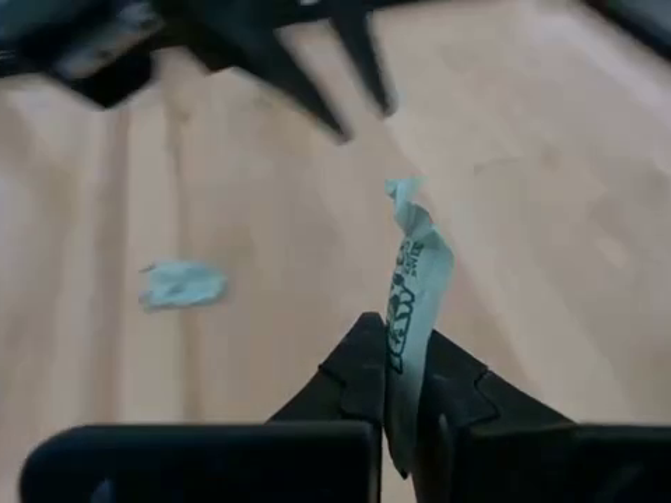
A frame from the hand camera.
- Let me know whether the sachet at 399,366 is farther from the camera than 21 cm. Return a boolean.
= False
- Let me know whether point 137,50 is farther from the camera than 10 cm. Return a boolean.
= True
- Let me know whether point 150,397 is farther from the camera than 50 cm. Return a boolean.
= False
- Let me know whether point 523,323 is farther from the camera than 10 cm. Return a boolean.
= True
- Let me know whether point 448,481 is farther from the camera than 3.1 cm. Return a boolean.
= True
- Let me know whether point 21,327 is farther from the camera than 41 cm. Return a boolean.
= False
